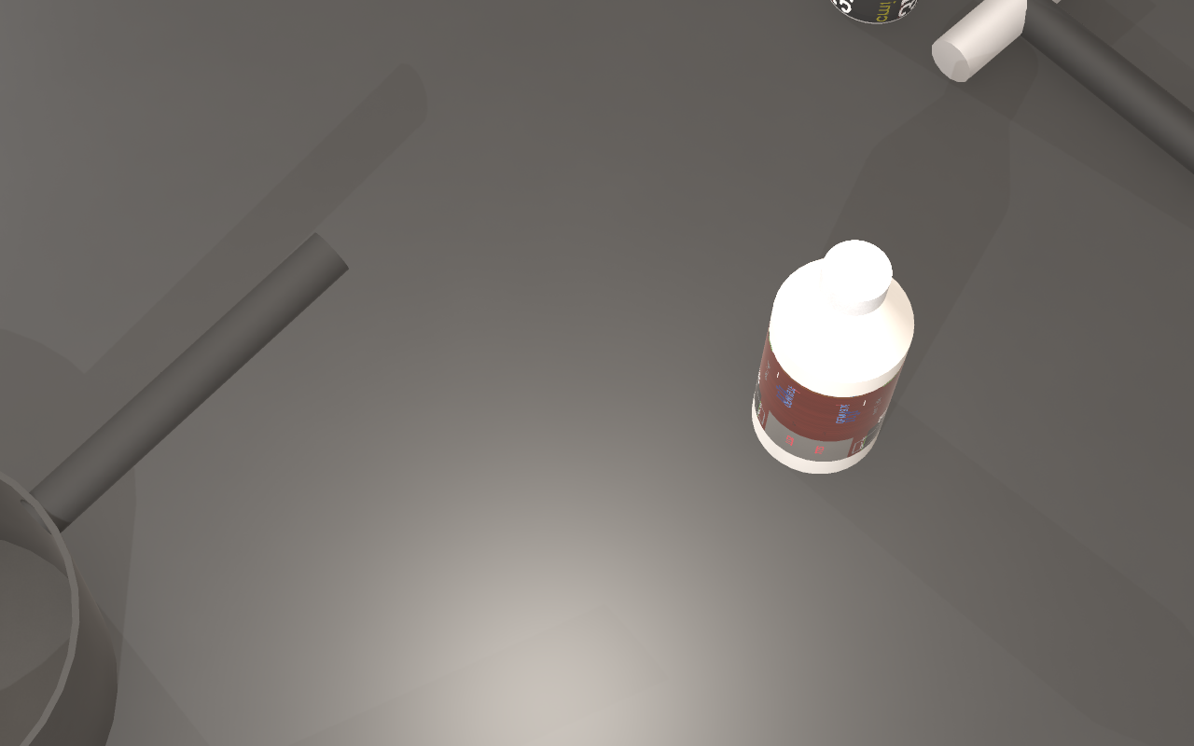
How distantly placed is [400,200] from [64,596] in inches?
10.36

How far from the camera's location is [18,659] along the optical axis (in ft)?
3.011

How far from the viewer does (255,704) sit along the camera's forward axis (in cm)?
91.5

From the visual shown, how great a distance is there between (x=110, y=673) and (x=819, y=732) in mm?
322

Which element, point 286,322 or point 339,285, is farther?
point 339,285

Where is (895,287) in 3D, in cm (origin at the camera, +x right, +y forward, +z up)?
(13.2, 88.8, 3.8)

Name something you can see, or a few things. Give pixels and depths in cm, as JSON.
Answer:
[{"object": "bottle", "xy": [831, 359], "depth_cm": 87.5}]

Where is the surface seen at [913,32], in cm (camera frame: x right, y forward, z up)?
(17.2, 108.7, 18.5)

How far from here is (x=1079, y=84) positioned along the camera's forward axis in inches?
42.32

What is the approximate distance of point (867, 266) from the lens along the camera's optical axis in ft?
2.806

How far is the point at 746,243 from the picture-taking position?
1.027m

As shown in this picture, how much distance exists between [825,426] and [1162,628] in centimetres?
18.8

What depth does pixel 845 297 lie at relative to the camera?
2.783ft

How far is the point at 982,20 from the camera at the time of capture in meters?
1.060

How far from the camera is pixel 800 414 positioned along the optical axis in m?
0.919

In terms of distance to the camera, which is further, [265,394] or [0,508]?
[265,394]

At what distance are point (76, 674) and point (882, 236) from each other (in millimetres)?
458

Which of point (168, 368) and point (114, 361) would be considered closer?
point (168, 368)
